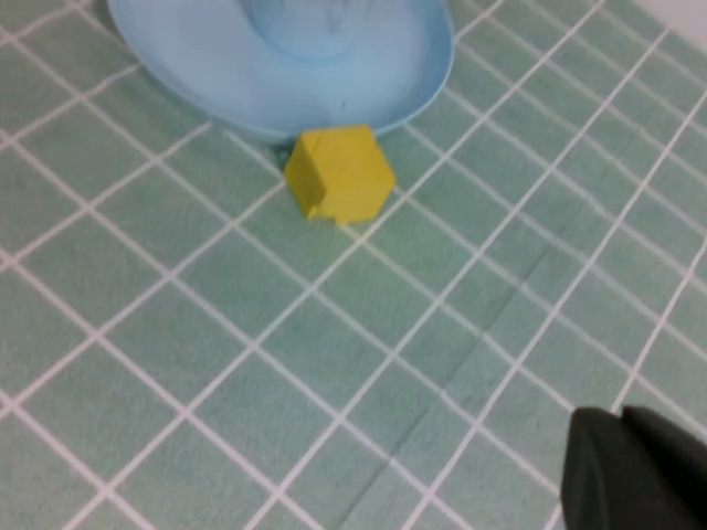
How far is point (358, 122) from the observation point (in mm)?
358

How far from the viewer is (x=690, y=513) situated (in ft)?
0.266

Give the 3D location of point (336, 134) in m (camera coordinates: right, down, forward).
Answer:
(-0.004, -0.064, 0.308)

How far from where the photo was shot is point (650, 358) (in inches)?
13.35

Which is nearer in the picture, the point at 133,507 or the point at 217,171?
the point at 133,507

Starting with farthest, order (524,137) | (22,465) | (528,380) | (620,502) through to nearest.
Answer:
(524,137)
(528,380)
(22,465)
(620,502)

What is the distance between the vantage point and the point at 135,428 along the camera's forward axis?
259mm

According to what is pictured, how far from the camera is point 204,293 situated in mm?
290

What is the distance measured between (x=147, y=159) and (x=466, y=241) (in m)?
0.162

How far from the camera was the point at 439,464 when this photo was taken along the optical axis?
28.3 centimetres

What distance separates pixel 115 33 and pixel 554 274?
25.3 centimetres

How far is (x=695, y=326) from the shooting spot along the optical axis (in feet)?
1.172

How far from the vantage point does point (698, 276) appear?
1.232 ft

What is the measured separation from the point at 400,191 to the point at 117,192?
0.458 ft

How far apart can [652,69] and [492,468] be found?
0.318m

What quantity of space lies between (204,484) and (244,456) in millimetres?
18

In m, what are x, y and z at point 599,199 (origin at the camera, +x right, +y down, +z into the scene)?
(0.146, -0.042, 0.385)

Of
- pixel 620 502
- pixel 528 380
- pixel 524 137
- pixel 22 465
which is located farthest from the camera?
pixel 524 137

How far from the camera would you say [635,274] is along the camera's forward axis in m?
0.363

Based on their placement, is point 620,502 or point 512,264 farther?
point 512,264

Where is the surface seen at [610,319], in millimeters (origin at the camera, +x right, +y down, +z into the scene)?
(136, 24, 344)

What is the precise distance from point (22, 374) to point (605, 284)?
28.0cm

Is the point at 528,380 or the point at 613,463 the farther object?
the point at 528,380
